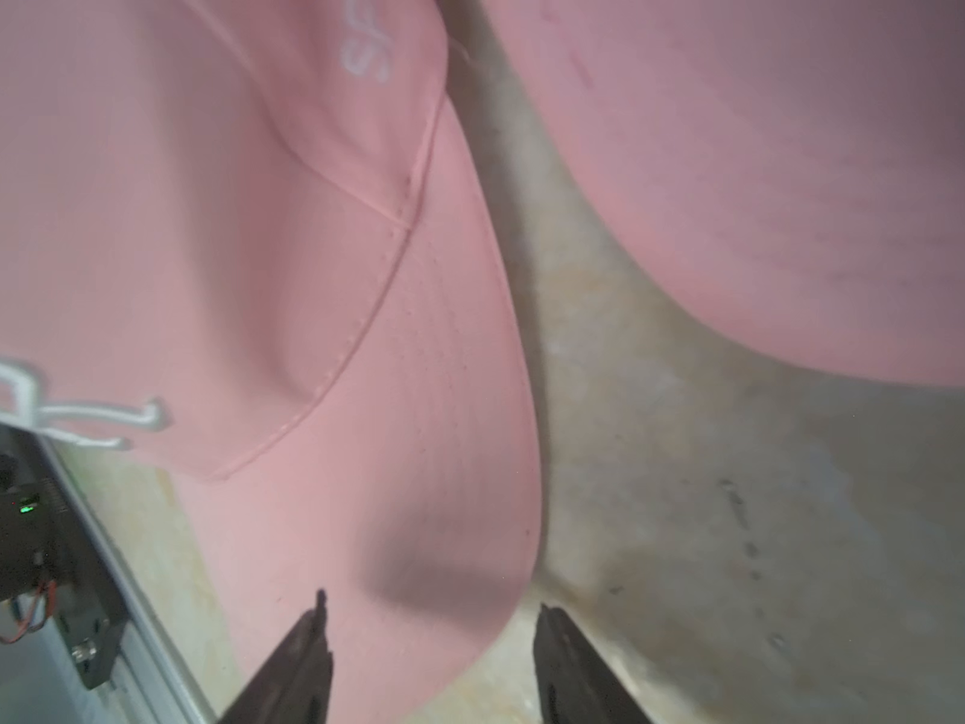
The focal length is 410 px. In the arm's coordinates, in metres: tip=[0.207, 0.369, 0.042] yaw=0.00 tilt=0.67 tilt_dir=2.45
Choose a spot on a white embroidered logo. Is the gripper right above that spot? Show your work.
White embroidered logo: pixel (365, 51)
Where the gripper would land: (484, 569)
Error right in the picture ~ -0.013 m
Error up in the picture ~ 0.118 m
Picture right, in the arm's axes = (cos(yaw), sin(yaw)) = (cos(0.00), sin(0.00)) = (1.000, 0.000)
Picture up, in the arm's axes = (-sin(yaw), cos(yaw)) = (0.000, 1.000)
Move = error right * picture right + error up * picture up = -0.013 * (1.000, 0.000) + 0.118 * (0.000, 1.000) = (-0.013, 0.118) m
Target = tip + move = (0.207, 0.369) + (-0.013, 0.118) = (0.194, 0.487) m
Distance to move = sqrt((-0.013)**2 + 0.118**2) = 0.119 m
Lined up (within 0.02 m)? 0.119 >= 0.02, so no
